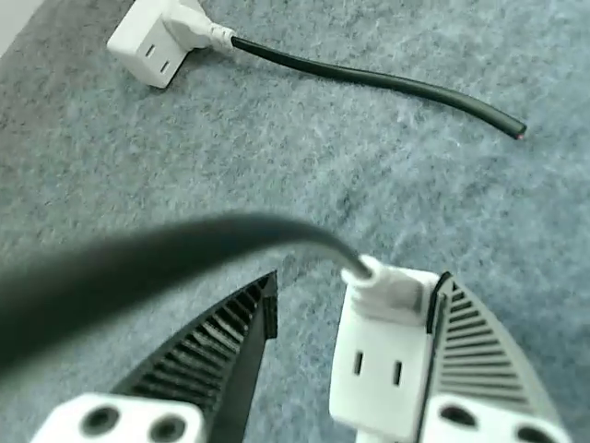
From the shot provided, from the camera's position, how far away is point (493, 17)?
0.157 meters

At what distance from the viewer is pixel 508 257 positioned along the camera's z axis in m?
0.136

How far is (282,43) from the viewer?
19.3 cm

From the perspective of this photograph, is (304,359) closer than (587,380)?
No

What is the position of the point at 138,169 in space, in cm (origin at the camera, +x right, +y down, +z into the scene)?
(-7.4, -2.4, 20.9)

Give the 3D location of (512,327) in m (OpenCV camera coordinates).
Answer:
(0.070, 0.034, 0.130)

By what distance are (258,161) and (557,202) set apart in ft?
0.366

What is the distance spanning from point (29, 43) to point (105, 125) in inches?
4.38

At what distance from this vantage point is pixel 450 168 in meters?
0.149

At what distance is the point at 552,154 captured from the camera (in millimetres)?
138

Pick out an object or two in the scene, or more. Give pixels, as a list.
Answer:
- cut cord [369,79]
- thick cord [183,255]

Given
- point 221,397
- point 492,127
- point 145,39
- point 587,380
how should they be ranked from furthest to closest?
point 145,39, point 492,127, point 587,380, point 221,397

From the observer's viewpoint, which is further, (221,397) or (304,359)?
(304,359)

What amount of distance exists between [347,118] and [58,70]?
7.62 inches

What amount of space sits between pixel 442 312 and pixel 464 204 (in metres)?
0.053

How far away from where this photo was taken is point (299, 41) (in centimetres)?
19.0

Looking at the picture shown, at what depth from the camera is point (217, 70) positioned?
0.204 meters

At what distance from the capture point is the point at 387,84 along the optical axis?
0.165 m
